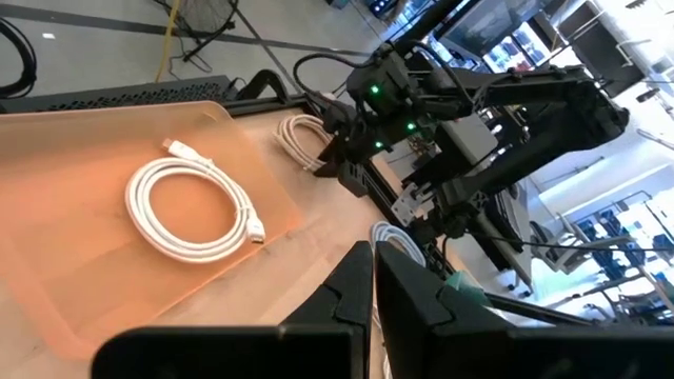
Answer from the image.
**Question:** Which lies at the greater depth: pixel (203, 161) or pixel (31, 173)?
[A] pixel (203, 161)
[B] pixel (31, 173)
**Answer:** A

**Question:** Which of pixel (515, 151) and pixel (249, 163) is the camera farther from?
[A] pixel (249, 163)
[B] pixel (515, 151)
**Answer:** B

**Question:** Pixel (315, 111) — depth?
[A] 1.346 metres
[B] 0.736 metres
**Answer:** B

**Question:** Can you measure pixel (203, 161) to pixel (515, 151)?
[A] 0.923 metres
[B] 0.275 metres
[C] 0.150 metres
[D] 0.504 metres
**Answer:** D

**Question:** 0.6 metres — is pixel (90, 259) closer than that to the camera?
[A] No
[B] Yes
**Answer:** B

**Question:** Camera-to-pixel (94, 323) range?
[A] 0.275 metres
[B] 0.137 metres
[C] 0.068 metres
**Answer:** A

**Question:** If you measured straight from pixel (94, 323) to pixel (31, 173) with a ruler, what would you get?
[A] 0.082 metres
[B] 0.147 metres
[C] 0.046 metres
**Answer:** B

